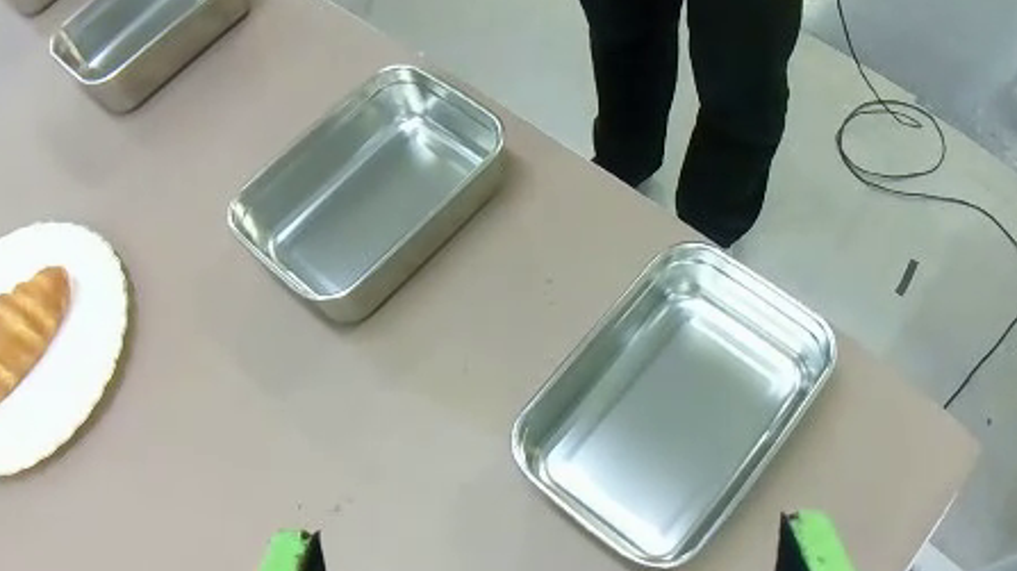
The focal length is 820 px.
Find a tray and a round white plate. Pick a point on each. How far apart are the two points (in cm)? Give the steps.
Tray: pixel (656, 426), depth ≈ 51.3 cm
Round white plate: pixel (64, 385), depth ≈ 55.8 cm
Difference across the image ≈ 42.8 cm
Depth difference = 55.8 - 51.3 = 4.5 cm
Straight-line distance = √(difference across the image² + depth difference²) = √(42.8² + 4.5²) = 43.0 cm
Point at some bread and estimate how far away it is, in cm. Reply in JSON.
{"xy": [10, 335], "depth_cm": 55.9}
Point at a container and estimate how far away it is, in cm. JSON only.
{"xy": [114, 37], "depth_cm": 73.2}
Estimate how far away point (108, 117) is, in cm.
69.4
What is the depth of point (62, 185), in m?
0.664
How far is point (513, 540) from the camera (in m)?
0.488
